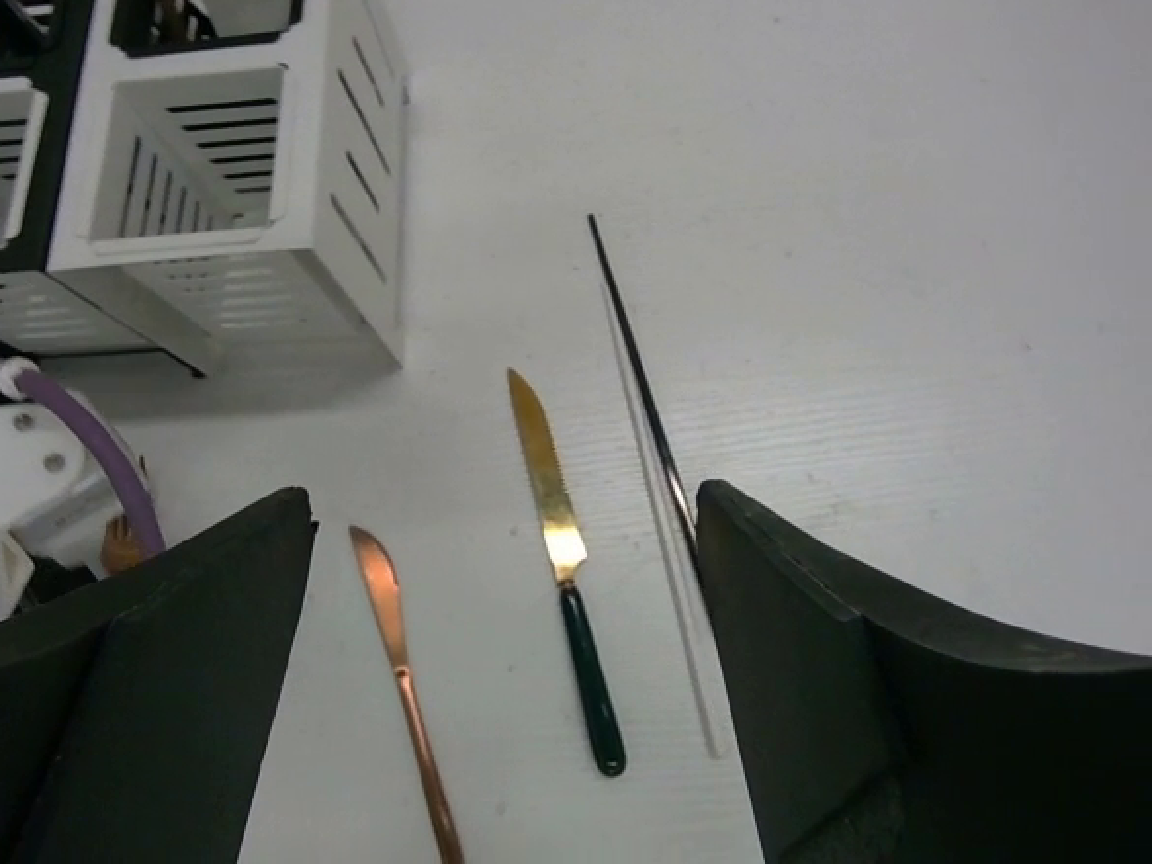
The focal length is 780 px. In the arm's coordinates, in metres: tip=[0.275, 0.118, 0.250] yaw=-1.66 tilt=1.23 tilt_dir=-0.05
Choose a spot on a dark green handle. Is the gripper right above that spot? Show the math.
Dark green handle: at (597, 706)
Going straight down, the gripper lands at: (573, 608)
Offset right in the image ≈ 0.010 m
Offset up in the image ≈ -0.042 m
Image right, in the arm's axes = (cos(yaw), sin(yaw)) = (cos(-1.66), sin(-1.66)) = (-0.089, -0.996)
Image up, in the arm's axes = (-sin(yaw), cos(yaw)) = (0.996, -0.089)
Move = offset right × image right + offset up × image up = 0.010 × (-0.089, -0.996) + (-0.042) × (0.996, -0.089) = (-0.043, -0.006) m
Goal = tip + move = (0.275, 0.118) + (-0.043, -0.006) = (0.232, 0.112) m
Length of the move = √((-0.043)² + (-0.006)²) = 0.043 m
Lined up (within 0.02 m)? 0.043 ≥ 0.02, so no
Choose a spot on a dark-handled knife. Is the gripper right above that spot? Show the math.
Dark-handled knife: at (568, 552)
Going straight down, the gripper lands at: (573, 608)
Offset right in the image ≈ -0.002 m
Offset up in the image ≈ 0.027 m
Image right, in the arm's axes = (cos(yaw), sin(yaw)) = (cos(-1.66), sin(-1.66)) = (-0.089, -0.996)
Image up, in the arm's axes = (-sin(yaw), cos(yaw)) = (0.996, -0.089)
Move = offset right × image right + offset up × image up = -0.002 × (-0.089, -0.996) + 0.027 × (0.996, -0.089) = (0.027, 0.000) m
Goal = tip + move = (0.275, 0.118) + (0.027, 0.000) = (0.302, 0.118) m
Length of the move = √(0.027² + 0.000²) = 0.027 m
Lined up (within 0.02 m)? 0.027 ≥ 0.02, so no
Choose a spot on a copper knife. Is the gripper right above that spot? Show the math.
Copper knife: at (372, 556)
Going straight down, the gripper lands at: (573, 608)
Offset right in the image ≈ -0.098 m
Offset up in the image ≈ 0.026 m
Image right, in the arm's axes = (cos(yaw), sin(yaw)) = (cos(-1.66), sin(-1.66)) = (-0.089, -0.996)
Image up, in the arm's axes = (-sin(yaw), cos(yaw)) = (0.996, -0.089)
Move = offset right × image right + offset up × image up = -0.098 × (-0.089, -0.996) + 0.026 × (0.996, -0.089) = (0.035, 0.095) m
Goal = tip + move = (0.275, 0.118) + (0.035, 0.095) = (0.310, 0.213) m
Length of the move = √(0.035² + 0.095²) = 0.101 m
Lined up (within 0.02 m)? 0.101 ≥ 0.02, so no
